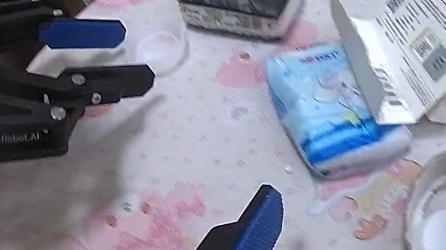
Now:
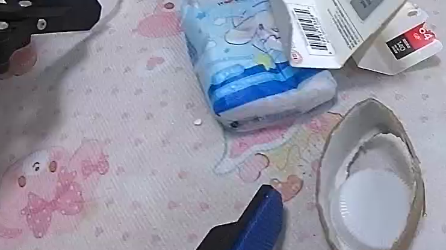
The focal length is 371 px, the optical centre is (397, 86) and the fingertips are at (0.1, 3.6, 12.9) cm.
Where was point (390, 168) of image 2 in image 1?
out of view
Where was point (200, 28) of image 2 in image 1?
[288, 85]
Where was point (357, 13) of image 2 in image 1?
[429, 74]
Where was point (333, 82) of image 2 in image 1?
[409, 133]
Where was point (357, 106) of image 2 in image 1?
[435, 158]
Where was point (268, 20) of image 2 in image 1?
[350, 79]
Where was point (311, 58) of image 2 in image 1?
[391, 114]
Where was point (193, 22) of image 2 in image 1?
[280, 79]
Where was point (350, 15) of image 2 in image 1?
[422, 75]
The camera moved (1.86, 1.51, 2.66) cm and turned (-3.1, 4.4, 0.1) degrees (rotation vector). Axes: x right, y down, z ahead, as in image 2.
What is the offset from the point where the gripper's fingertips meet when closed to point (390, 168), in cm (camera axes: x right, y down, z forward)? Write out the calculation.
Same point in image 1: out of view, so can't triangulate
Depth ≈ 14.0 cm
Right of the camera = (x − centre x) × depth ÷ focal length = (390 − 397) × 14.0 ÷ 371 = -0.3 cm
Down from the camera = (y − centre y) × depth ÷ focal length = (168 − 86) × 14.0 ÷ 371 = 3.1 cm
From the fingertips = (right, down, depth) − fingertips = (-0.3, 3.1, 14.0) − (0.1, 3.6, 12.9) = (-0.4, -0.5, 1.1) cm
Between the fingers? maybe
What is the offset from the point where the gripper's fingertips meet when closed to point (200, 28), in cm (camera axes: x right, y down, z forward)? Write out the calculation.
Same point in image 1: (288, 85)
Lens distortion: too large to triangulate
Depth ≈ 14.1 cm
Right of the camera ≈ -8.4 cm
Down from the camera ≈ -2.5 cm
From the fingertips = (right, down, depth) − fingertips = (-8.4, -2.5, 14.1) − (0.1, 3.6, 12.9) = (-8.5, -6.1, 1.2) cm
Between the fingers? no
